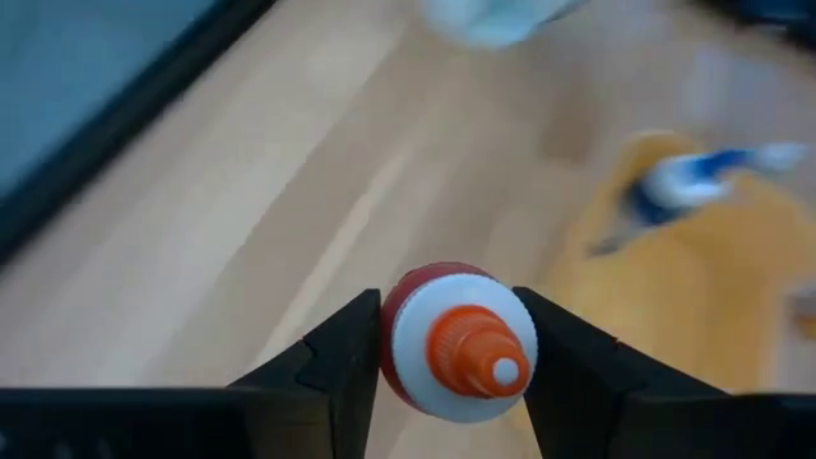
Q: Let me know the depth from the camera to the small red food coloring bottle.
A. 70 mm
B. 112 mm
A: A.
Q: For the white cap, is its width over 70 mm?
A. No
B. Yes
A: A.
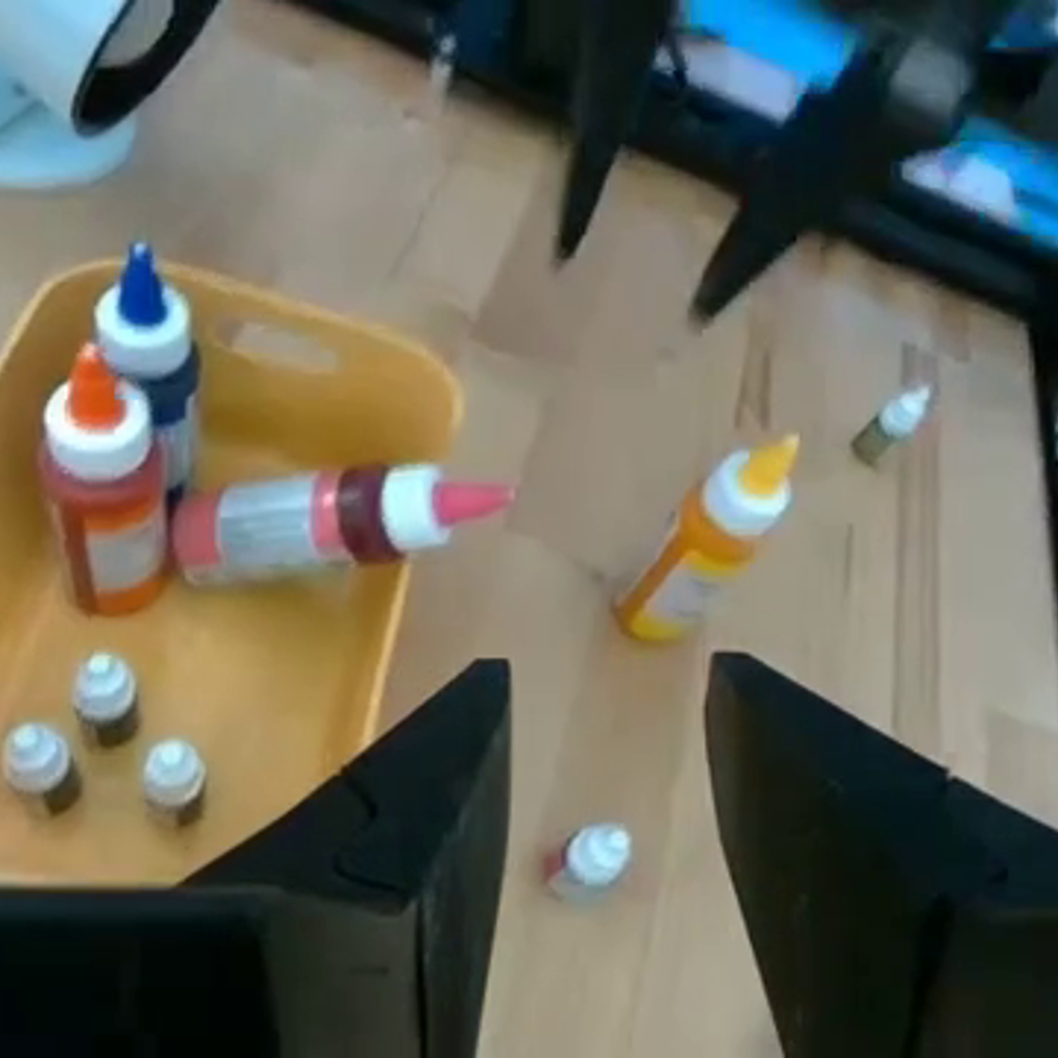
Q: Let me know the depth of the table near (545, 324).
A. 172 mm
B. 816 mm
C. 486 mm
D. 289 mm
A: C.
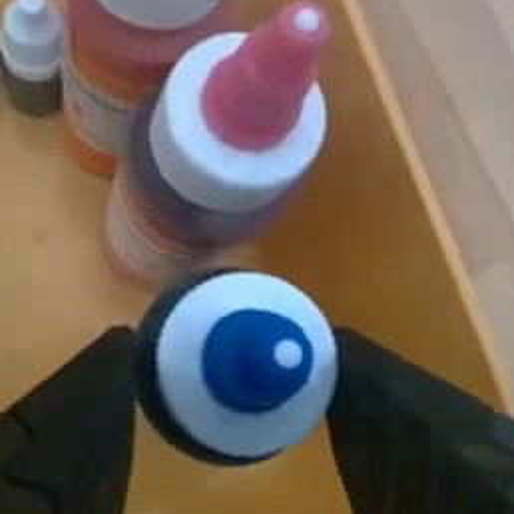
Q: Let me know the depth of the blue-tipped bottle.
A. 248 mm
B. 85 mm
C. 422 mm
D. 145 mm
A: B.
